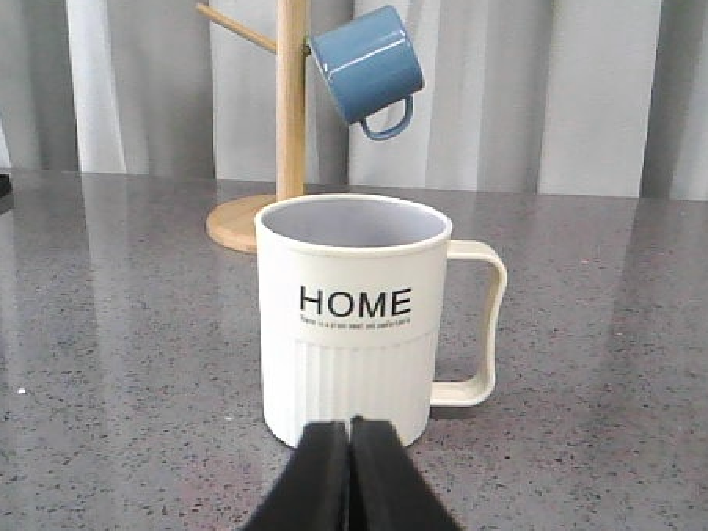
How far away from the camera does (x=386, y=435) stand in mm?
107

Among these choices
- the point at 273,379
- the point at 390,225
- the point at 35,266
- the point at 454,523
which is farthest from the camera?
the point at 35,266

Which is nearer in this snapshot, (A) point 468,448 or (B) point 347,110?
(A) point 468,448

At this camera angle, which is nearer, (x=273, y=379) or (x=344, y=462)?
(x=344, y=462)

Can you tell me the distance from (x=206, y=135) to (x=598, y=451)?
1.867ft

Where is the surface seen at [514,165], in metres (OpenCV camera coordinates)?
(0.156, -0.097, 0.752)

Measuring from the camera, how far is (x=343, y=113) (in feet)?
1.836

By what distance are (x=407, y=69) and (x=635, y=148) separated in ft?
0.910

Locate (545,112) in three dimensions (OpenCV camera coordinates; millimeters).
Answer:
(178, -142, 721)

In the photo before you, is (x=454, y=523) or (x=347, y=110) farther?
(x=347, y=110)

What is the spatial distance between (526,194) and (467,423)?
16.62 inches

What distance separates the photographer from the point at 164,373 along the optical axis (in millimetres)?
393

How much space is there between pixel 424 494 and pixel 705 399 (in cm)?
33.9

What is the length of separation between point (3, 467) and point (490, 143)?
0.542 metres

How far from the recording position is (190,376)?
15.35 inches

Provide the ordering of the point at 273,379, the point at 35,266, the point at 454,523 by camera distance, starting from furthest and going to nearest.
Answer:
1. the point at 35,266
2. the point at 273,379
3. the point at 454,523

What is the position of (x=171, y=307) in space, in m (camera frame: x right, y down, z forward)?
(-0.111, 0.026, 0.470)

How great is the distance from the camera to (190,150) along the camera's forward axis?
804 mm

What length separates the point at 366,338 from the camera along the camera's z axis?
299 mm

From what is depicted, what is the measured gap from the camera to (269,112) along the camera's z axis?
2.465 feet

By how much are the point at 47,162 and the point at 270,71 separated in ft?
0.860

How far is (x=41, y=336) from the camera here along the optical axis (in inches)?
16.85

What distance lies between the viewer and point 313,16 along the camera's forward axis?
2.379ft
